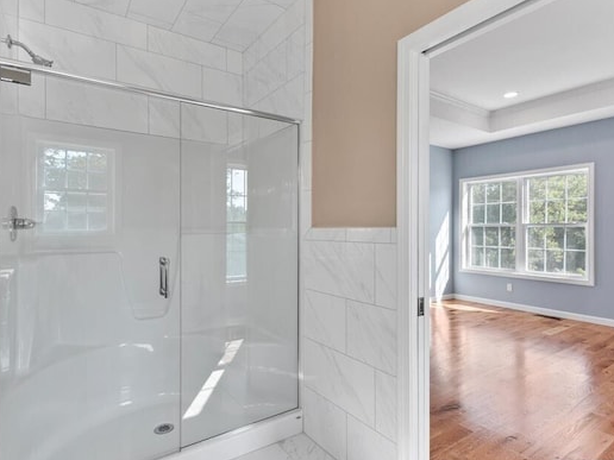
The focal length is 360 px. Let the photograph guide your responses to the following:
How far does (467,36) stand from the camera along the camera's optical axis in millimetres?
1354

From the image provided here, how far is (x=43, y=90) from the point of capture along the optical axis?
203 cm

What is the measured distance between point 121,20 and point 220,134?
3.20 ft

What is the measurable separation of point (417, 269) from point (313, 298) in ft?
2.35

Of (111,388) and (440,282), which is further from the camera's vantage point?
(440,282)

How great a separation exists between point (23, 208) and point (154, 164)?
0.76 meters

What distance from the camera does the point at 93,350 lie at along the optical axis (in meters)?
2.18

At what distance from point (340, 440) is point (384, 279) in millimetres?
885

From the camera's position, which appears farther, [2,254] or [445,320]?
[445,320]

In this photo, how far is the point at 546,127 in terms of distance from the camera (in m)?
4.67

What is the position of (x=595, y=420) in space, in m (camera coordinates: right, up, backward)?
(1.74, -1.15, -2.26)

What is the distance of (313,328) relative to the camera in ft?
6.70

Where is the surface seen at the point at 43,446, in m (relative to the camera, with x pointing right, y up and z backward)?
(-1.27, -1.04, -1.72)

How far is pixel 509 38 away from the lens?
2875 millimetres

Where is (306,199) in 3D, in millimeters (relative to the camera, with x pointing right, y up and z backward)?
(-6, 180, -2096)

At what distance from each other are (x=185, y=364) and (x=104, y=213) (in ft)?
3.56

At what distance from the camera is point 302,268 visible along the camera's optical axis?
6.93ft

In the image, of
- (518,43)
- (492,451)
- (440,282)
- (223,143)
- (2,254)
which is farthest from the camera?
(440,282)

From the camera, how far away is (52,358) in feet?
6.64

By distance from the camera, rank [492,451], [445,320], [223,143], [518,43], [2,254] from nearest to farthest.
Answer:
1. [2,254]
2. [492,451]
3. [223,143]
4. [518,43]
5. [445,320]

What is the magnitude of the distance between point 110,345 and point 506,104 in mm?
4897

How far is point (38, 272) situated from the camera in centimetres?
202
